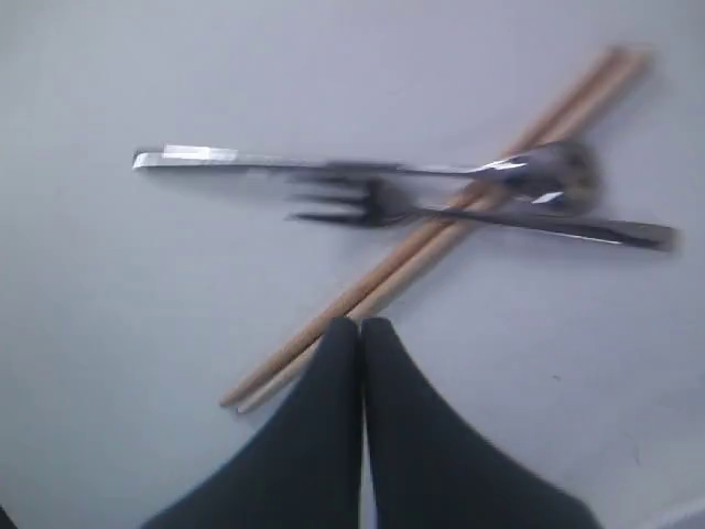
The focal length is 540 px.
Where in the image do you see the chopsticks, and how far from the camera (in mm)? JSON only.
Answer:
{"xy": [441, 236], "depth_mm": 241}

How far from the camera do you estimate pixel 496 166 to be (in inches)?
9.29

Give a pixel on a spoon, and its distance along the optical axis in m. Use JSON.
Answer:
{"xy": [556, 177], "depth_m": 0.233}

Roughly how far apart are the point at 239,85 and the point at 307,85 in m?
0.031

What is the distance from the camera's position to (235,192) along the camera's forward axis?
251 millimetres

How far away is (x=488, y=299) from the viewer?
0.795 feet

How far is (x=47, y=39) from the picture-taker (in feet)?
0.838

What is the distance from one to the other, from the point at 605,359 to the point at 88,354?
0.790 feet

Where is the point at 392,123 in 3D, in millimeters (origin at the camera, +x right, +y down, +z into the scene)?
(18, -52, 240)

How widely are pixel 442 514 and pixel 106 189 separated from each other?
0.240 m

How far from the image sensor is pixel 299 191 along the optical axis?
0.810 ft

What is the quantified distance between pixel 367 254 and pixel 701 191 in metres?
0.142

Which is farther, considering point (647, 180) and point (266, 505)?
point (647, 180)

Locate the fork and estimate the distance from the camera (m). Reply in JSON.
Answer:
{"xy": [364, 203], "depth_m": 0.244}

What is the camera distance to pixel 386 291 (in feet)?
0.804

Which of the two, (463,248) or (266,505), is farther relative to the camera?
(463,248)

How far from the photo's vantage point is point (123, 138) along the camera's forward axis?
25.5 cm

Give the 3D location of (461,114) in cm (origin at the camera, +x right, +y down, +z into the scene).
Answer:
(4.8, -5.5, 23.6)

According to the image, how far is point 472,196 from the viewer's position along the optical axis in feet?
0.782

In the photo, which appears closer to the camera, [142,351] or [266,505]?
[266,505]
